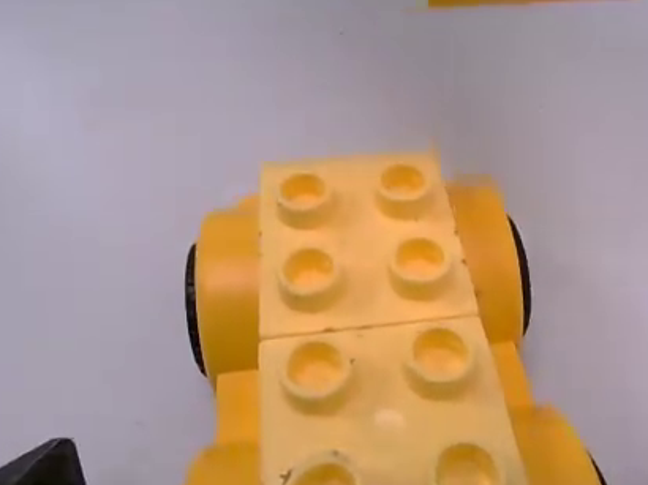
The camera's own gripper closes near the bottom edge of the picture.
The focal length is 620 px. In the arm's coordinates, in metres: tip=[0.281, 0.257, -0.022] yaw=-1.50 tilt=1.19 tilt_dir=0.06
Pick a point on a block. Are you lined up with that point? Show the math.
Block: at (357, 237)
Where the gripper would land, going straight down: (384, 471)
Error right in the image: about -0.004 m
Error up in the image: about 0.026 m
Image right, in the arm's axes = (cos(yaw), sin(yaw)) = (cos(-1.50), sin(-1.50)) = (0.071, -0.997)
Image up, in the arm's axes = (-sin(yaw), cos(yaw)) = (0.997, 0.071)
Move = error right * image right + error up * image up = -0.004 * (0.071, -0.997) + 0.026 * (0.997, 0.071) = (0.026, 0.006) m
Target = tip + move = (0.281, 0.257) + (0.026, 0.006) = (0.307, 0.263) m
Length of the move = sqrt(0.026^2 + 0.006^2) = 0.027 m
Lined up (within 0.02 m)? 0.027 >= 0.02, so no
